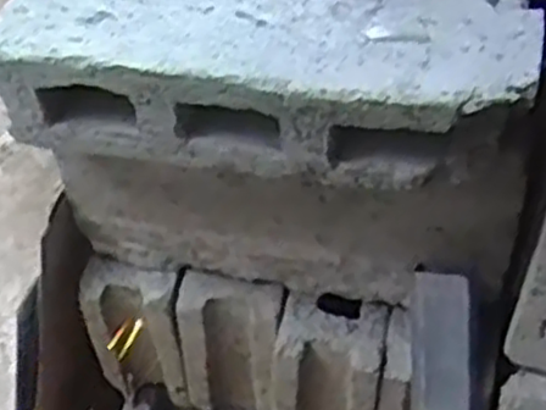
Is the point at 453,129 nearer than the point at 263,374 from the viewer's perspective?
Yes

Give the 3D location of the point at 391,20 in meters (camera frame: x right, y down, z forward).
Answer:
(0.083, -0.129, 0.626)

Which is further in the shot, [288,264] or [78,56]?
[288,264]

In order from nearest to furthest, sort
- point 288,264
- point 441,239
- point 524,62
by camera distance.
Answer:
point 524,62, point 441,239, point 288,264

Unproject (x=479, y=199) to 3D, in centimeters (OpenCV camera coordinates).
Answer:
(15.9, -0.4, 69.8)

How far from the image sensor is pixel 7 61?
2.125 feet

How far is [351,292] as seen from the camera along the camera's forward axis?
840 millimetres

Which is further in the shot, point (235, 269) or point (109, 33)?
point (235, 269)

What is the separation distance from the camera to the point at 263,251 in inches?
32.86

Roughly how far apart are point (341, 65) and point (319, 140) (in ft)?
0.185

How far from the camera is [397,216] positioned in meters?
0.753

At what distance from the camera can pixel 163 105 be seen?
640 mm

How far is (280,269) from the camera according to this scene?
84.5 cm

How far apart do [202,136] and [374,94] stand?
0.458 ft

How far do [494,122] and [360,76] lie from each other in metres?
0.094

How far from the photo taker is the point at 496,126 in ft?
1.982

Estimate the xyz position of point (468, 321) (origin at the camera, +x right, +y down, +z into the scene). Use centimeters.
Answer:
(16.3, 9.7, 76.4)

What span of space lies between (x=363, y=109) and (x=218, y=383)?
0.460m

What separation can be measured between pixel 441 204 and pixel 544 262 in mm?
88

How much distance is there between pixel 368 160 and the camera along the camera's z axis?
0.629 m

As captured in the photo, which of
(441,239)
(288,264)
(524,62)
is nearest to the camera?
(524,62)

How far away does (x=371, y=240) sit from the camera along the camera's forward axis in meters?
0.786

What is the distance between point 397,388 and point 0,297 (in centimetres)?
83.3
